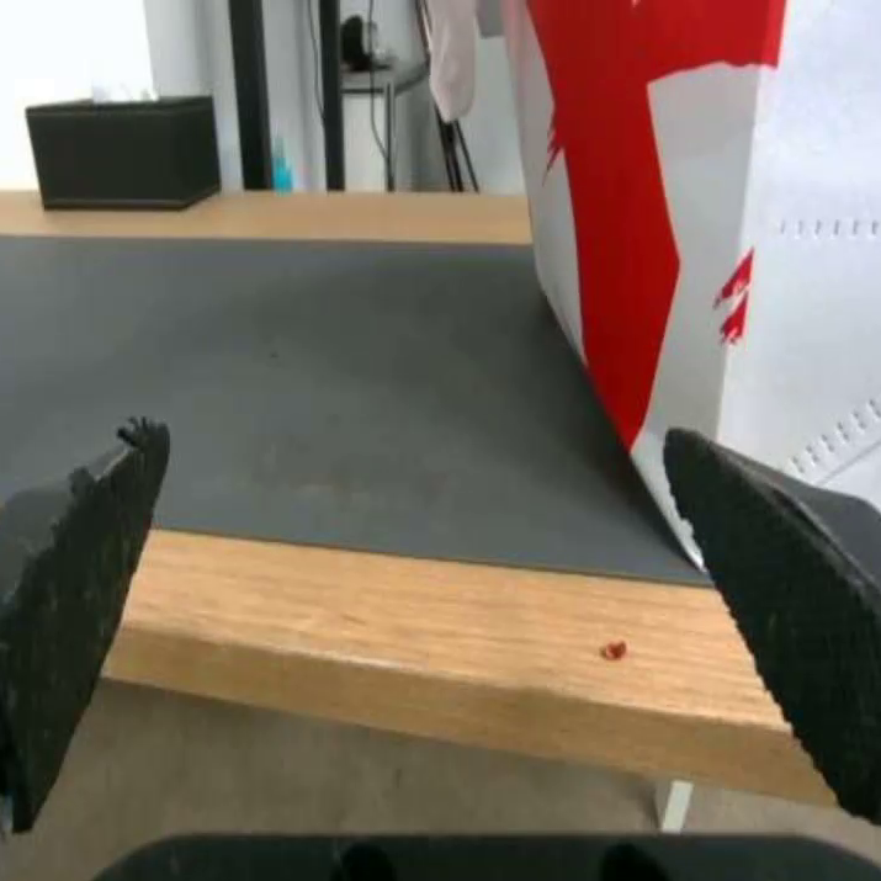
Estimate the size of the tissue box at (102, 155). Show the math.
Actual span ≈ 23.4 cm
Edge pixels: (33, 157), (217, 152)
Span in pixels = sqrt((217 - 33)^2 + (157 - 152)^2) = 184 px
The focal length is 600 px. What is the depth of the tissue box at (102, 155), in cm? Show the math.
Distance = focal length * actual span / span in pixels = 600 * 23.4 / 184 = 76.3 cm
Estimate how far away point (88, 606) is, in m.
0.095
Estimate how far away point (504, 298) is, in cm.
48.5
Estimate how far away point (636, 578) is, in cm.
25.2
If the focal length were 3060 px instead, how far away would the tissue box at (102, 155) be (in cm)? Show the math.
Distance = focal length * actual span / span in pixels = 3060 * 23.4 / 184 = 389.2 cm
